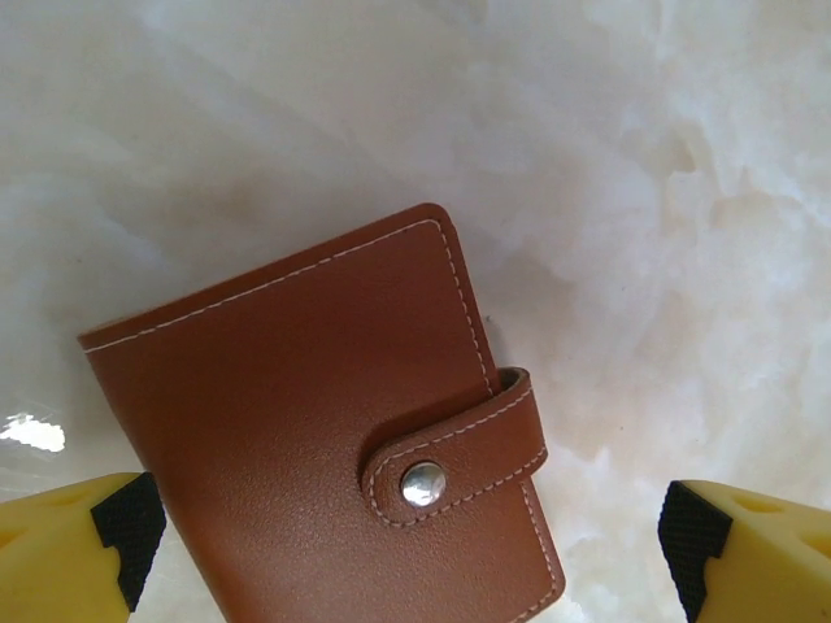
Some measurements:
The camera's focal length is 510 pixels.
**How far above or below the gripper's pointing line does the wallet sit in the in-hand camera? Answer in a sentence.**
In the gripper frame, the vertical correction needed to align with the wallet is 1.0 cm up.

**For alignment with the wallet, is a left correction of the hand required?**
yep

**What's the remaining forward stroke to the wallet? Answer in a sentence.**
The fingertips would draw level with the wallet after a forward move of 1.1 cm.

